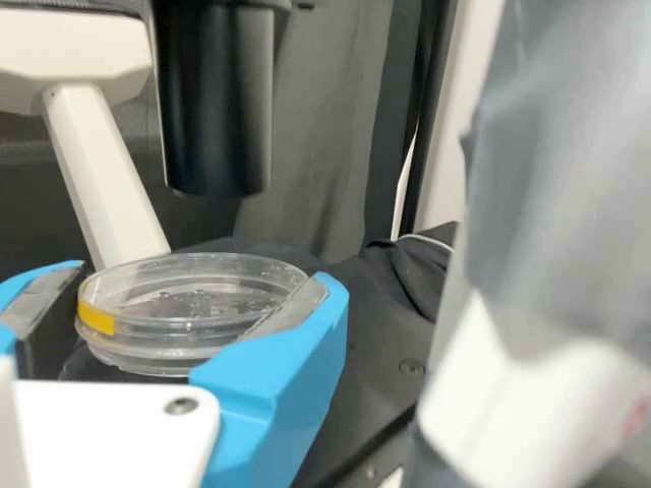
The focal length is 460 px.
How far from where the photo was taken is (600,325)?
0.164ft

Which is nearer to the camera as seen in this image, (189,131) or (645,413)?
(645,413)

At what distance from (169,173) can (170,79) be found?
0.036 meters

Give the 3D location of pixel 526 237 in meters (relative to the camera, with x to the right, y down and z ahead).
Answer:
(0.023, -0.001, 0.053)

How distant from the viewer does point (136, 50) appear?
33.4 centimetres

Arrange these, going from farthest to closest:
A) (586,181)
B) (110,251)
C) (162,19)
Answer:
1. (110,251)
2. (162,19)
3. (586,181)

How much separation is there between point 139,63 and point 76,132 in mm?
78

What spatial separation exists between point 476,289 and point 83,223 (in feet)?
0.944

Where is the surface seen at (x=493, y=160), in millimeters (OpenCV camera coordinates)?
(23, -12, 64)

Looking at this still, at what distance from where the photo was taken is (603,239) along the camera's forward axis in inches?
1.91

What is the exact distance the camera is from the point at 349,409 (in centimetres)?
18.7

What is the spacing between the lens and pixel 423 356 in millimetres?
215

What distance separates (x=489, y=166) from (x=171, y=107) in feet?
0.442

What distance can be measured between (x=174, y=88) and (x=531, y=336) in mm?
149

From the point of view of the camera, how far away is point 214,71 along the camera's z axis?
15.9cm

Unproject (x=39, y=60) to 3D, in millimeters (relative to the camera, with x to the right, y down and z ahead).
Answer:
(-180, -115, 288)

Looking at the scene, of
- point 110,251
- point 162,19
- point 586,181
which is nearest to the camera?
point 586,181

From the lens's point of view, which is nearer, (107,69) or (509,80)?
(509,80)

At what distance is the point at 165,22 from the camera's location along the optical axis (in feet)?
0.503

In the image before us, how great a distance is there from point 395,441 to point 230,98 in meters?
0.145

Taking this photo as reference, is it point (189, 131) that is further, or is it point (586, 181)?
point (189, 131)

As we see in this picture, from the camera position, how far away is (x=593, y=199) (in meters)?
0.048

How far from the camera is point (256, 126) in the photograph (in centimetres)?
17.4
